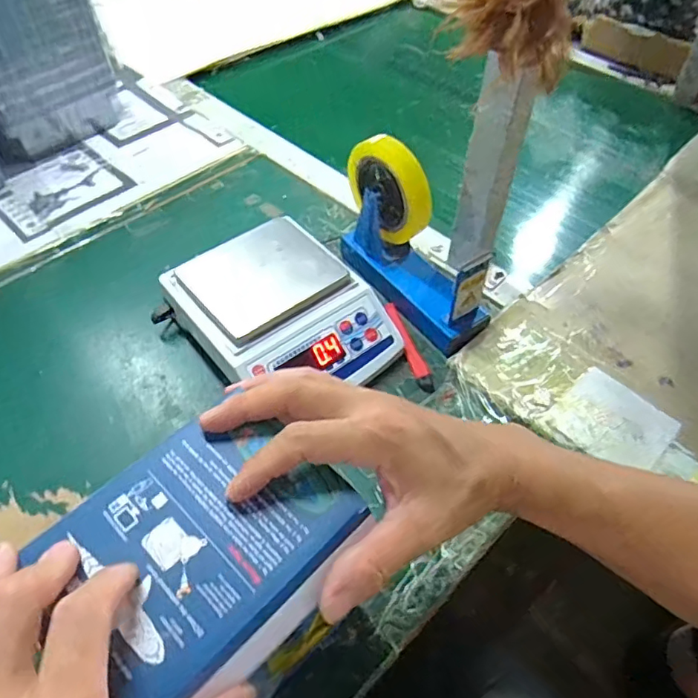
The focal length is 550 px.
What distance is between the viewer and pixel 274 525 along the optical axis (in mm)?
280

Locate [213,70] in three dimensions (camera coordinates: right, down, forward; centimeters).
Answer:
(-24.7, -50.9, 100.4)

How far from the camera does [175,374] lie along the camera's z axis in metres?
0.587

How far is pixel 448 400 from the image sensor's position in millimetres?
577

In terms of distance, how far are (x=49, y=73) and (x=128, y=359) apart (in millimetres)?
462

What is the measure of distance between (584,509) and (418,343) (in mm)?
329

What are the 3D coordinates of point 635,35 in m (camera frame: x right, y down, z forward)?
(0.529, -0.578, 1.014)

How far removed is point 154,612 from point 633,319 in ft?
1.926

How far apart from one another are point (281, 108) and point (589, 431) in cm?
82.8

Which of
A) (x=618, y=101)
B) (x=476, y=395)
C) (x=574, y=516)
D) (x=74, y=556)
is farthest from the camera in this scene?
(x=618, y=101)

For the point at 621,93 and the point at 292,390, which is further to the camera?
the point at 621,93

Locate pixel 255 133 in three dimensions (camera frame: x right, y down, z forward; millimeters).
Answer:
(-149, -345, 879)

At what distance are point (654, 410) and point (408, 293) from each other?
27.9cm

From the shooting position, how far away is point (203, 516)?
0.927 feet

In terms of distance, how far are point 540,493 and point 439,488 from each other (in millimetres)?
66

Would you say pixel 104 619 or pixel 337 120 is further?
pixel 337 120

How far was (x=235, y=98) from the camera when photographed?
1034 millimetres

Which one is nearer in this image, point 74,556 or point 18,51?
point 74,556

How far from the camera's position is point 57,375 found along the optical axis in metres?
0.583

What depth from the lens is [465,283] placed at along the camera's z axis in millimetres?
547

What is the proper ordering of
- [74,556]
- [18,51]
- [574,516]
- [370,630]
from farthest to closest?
1. [18,51]
2. [370,630]
3. [574,516]
4. [74,556]

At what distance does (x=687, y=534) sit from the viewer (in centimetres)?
30.3

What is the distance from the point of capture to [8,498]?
0.498 m
